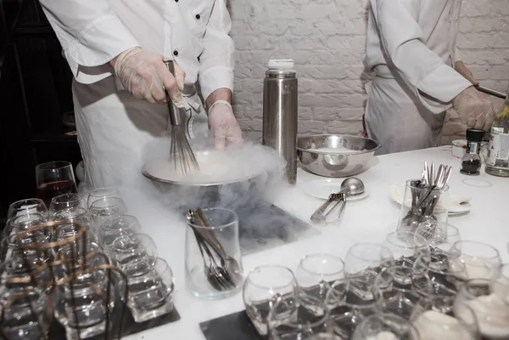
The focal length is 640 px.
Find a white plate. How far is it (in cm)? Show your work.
Location: (453, 201)
Edges: (390, 191), (471, 207)
Span in pixels = sqrt((471 - 390)^2 + (207 - 191)^2) = 83 px
Real span: about 19.2 cm
Distance from the camera = focal length * real span / span in pixels = 640 * 19.2 / 83 = 148.0 cm
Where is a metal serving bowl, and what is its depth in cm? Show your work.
Location: (335, 158)
Edges: (297, 154), (373, 154)
Span in pixels = 373 - 297 = 76 px
Real span: about 20.5 cm
Distance from the camera = focal length * real span / span in pixels = 640 * 20.5 / 76 = 172.6 cm
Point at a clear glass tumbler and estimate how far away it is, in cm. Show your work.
Location: (214, 255)
Edges: (212, 298), (216, 207)
Span in pixels = sqrt((216 - 212)^2 + (298 - 207)^2) = 91 px
Real span: about 16.4 cm
Distance from the camera = focal length * real span / span in pixels = 640 * 16.4 / 91 = 115.3 cm
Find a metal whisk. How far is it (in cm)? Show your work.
Location: (180, 135)
Edges: (167, 60), (186, 172)
Span in pixels = sqrt((186 - 167)^2 + (172 - 60)^2) = 114 px
Real span: about 26.2 cm
Distance from the camera = focal length * real span / span in pixels = 640 * 26.2 / 114 = 147.1 cm
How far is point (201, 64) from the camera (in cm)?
201.0
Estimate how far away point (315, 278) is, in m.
1.106
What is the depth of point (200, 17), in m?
1.963
